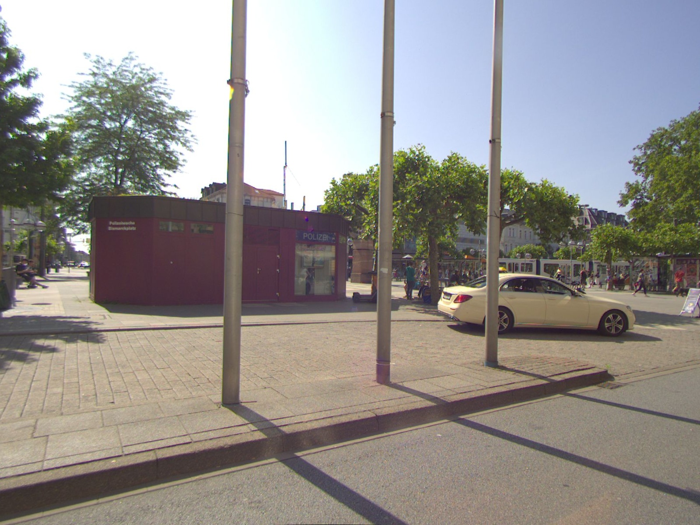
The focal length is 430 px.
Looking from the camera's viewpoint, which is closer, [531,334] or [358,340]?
[358,340]

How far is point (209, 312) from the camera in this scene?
11.0 metres

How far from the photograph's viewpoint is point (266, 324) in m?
9.88

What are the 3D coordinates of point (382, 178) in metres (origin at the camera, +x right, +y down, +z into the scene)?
(0.39, -0.97, 5.25)

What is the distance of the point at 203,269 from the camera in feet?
46.3

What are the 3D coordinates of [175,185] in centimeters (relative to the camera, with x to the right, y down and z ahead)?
(-1892, -804, 4598)

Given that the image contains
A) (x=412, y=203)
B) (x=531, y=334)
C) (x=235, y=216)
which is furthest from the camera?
(x=412, y=203)

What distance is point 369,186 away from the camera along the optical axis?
1561cm

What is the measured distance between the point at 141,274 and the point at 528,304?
11.2 m

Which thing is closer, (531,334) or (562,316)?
(531,334)

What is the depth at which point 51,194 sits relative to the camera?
11171 millimetres

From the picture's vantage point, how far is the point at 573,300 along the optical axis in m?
11.0

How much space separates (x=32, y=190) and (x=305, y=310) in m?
7.83

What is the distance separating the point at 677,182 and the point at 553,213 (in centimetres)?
2585

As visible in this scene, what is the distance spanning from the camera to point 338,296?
17.4 metres

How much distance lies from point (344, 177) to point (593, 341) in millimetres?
12296

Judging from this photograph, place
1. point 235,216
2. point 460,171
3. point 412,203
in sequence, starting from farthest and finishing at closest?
point 460,171 → point 412,203 → point 235,216

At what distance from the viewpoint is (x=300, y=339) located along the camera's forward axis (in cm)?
820

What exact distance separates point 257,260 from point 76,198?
108ft

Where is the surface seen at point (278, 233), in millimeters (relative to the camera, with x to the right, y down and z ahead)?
(-2652, -1028, 15697)

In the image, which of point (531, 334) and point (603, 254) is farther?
point (603, 254)

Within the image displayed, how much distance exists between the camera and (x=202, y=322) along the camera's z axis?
958 centimetres

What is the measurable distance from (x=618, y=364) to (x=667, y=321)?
8213mm
